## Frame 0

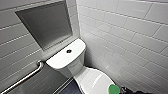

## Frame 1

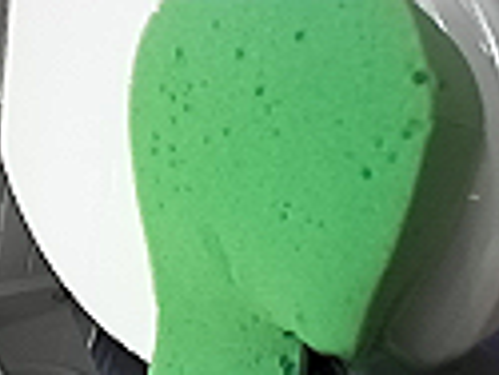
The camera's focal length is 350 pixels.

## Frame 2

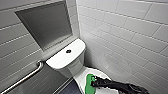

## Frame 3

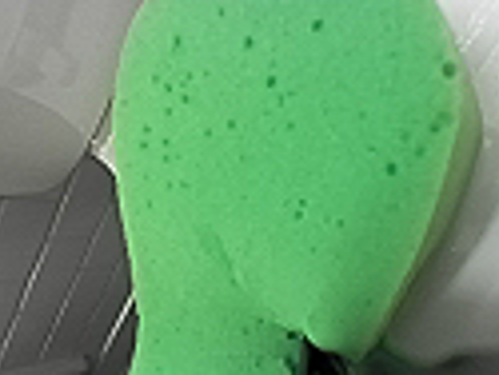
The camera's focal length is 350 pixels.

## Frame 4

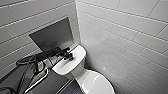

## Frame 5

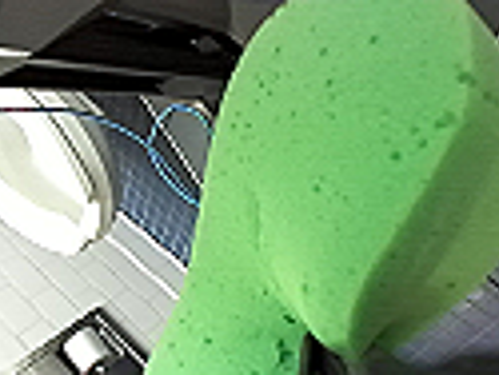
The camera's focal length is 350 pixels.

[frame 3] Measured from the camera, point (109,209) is 62.3cm away.
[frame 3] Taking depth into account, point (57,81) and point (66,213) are 35.8cm apart.
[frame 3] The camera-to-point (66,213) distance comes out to 57.1cm.
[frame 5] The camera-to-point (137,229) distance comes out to 138.3cm.
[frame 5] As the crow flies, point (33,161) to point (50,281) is 45.7cm.
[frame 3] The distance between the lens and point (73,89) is 27.7cm.
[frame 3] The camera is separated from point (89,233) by 62.4cm.
